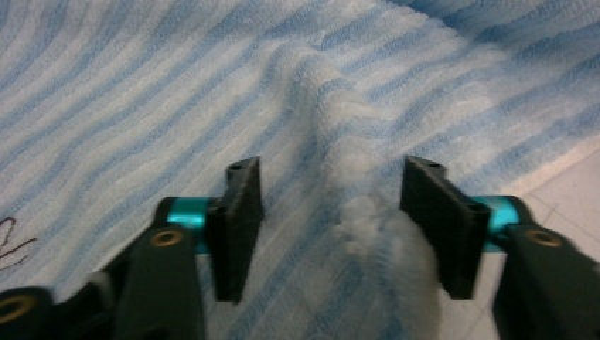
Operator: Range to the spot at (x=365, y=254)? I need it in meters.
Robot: 0.089 m
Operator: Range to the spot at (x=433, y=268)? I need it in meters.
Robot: 0.081 m
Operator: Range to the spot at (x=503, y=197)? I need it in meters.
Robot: 0.078 m
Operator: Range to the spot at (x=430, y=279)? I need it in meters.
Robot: 0.080 m
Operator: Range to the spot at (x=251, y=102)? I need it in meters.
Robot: 0.164 m
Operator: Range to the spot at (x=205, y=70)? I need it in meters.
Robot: 0.177 m
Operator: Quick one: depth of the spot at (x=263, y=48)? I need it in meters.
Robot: 0.174 m
